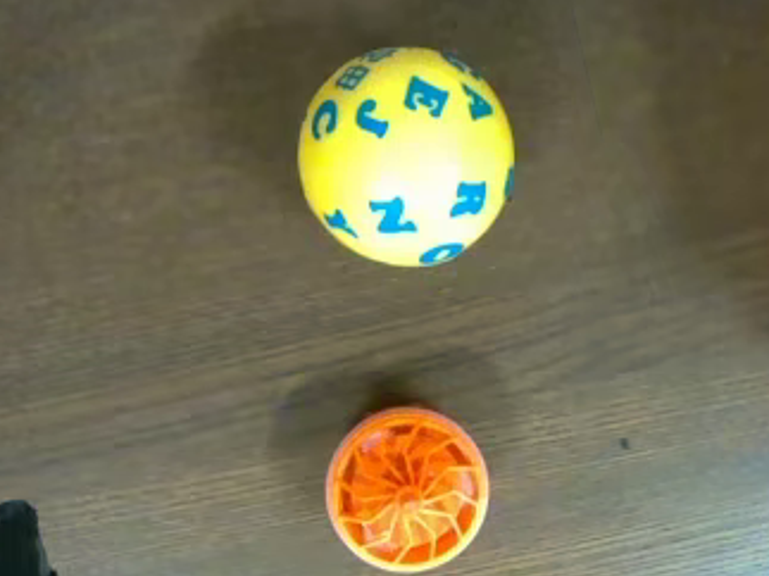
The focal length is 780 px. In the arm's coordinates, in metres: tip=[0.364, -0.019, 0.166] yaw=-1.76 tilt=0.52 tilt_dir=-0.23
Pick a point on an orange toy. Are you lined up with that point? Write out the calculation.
Orange toy: pixel (405, 489)
Going straight down, the gripper lands at: (407, 405)
Gap right in the image ≈ 0.000 m
Gap up in the image ≈ -0.025 m
Image right, in the arm's axes = (cos(yaw), sin(yaw)) = (cos(-1.76), sin(-1.76)) = (-0.188, -0.982)
Image up, in the arm's axes = (-sin(yaw), cos(yaw)) = (0.982, -0.188)
Move = gap right * image right + gap up * image up = 0.000 * (-0.188, -0.982) + (-0.025) * (0.982, -0.188) = (-0.025, 0.005) m
Target = tip + move = (0.364, -0.019) + (-0.025, 0.005) = (0.339, -0.014) m
Length of the move = sqrt((-0.025)^2 + 0.005^2) = 0.025 m
Lined up (within 0.02 m)? 0.025 >= 0.02, so no
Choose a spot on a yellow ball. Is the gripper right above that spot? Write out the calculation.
Yellow ball: pixel (405, 146)
Going straight down, the gripper lands at: (407, 405)
Gap right in the image ≈ -0.002 m
Gap up in the image ≈ 0.075 m
Image right, in the arm's axes = (cos(yaw), sin(yaw)) = (cos(-1.76), sin(-1.76)) = (-0.188, -0.982)
Image up, in the arm's axes = (-sin(yaw), cos(yaw)) = (0.982, -0.188)
Move = gap right * image right + gap up * image up = -0.002 * (-0.188, -0.982) + 0.075 * (0.982, -0.188) = (0.074, -0.012) m
Target = tip + move = (0.364, -0.019) + (0.074, -0.012) = (0.438, -0.031) m
Length of the move = sqrt(0.074^2 + (-0.012)^2) = 0.075 m
Lined up (within 0.02 m)? 0.075 >= 0.02, so no
